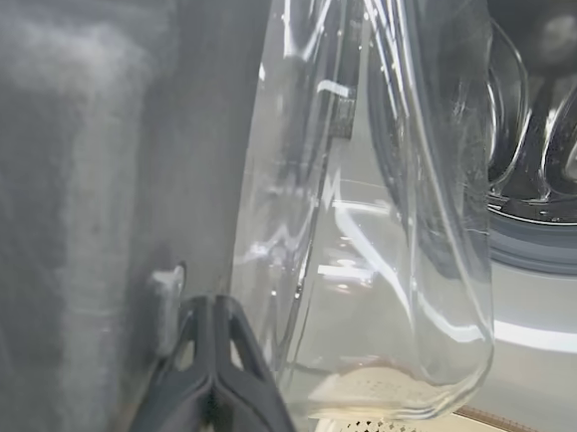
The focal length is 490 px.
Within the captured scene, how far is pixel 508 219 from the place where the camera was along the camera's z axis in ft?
1.682

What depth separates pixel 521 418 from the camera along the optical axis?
1.837ft

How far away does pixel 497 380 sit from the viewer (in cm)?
54.9

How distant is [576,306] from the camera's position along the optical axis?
508 millimetres
